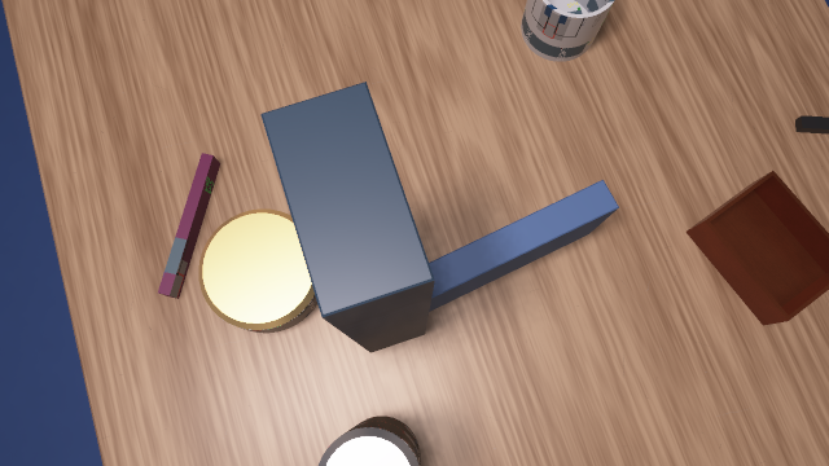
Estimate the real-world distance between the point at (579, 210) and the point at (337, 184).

220 mm

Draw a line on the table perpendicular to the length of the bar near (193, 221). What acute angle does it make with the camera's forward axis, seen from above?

77°

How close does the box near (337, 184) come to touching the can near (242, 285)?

11 mm

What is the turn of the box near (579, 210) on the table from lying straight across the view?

26°

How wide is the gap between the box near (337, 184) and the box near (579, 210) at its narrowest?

5 mm

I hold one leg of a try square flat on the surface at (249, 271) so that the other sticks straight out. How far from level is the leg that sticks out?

90°

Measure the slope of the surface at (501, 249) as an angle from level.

0°

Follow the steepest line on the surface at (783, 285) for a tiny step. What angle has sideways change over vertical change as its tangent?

90°

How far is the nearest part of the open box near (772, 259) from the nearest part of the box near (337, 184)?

209 mm

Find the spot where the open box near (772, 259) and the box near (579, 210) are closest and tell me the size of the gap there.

73 mm

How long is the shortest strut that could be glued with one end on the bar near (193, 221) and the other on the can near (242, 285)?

18 mm

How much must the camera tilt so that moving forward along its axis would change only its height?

13°

